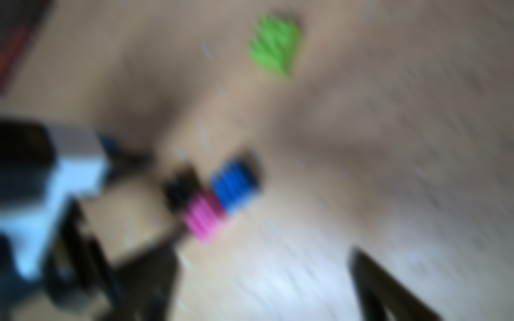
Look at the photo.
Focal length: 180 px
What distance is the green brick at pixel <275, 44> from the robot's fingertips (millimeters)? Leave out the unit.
140
